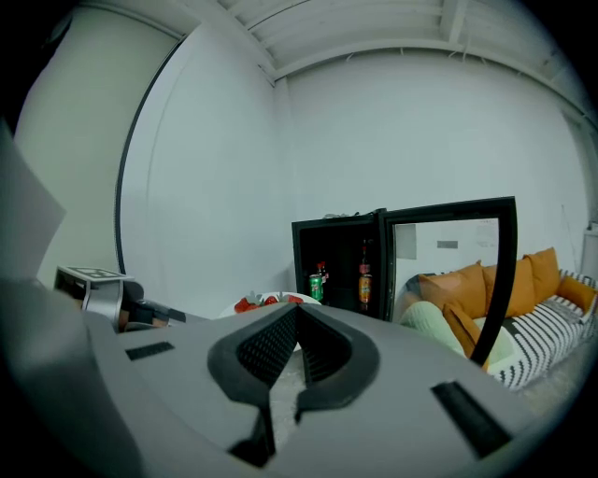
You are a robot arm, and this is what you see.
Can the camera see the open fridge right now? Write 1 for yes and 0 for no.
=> 1
